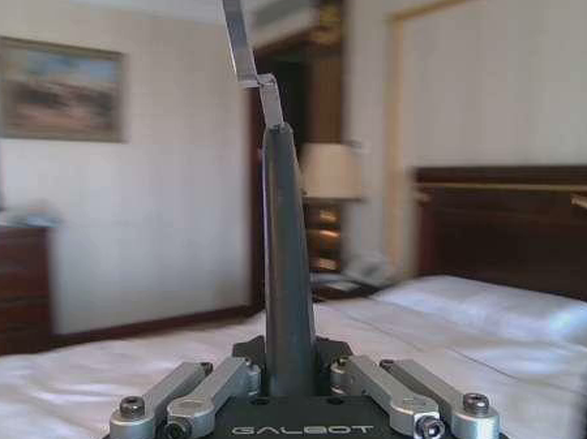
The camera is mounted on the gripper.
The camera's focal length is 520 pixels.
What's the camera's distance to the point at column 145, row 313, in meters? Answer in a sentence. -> Relative to the camera, the point at column 145, row 313 sits at a depth of 3.75 m.
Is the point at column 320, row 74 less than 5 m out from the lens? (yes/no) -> Yes
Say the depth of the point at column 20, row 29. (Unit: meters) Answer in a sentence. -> From where the picture was taken, the point at column 20, row 29 is about 3.13 m away.
